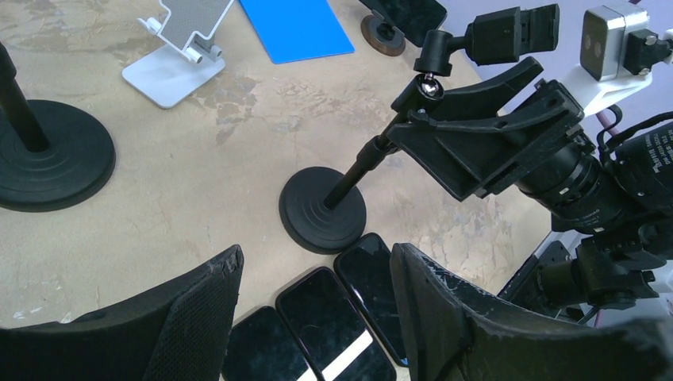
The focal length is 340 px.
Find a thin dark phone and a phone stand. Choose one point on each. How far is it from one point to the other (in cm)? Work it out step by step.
Thin dark phone: pixel (347, 356), depth ≈ 35.8 cm
Phone stand: pixel (171, 71), depth ≈ 40.5 cm
Difference across the image ≈ 38.0 cm
Depth difference = 40.5 − 35.8 = 4.7 cm
Straight-line distance = √(difference across the image² + depth difference²) = √(38.0² + 4.7²) = 38.3 cm
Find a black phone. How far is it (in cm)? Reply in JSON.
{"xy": [265, 357], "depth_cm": 32.4}
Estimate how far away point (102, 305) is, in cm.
29.5
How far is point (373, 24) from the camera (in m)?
0.614
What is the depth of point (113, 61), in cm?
38.6
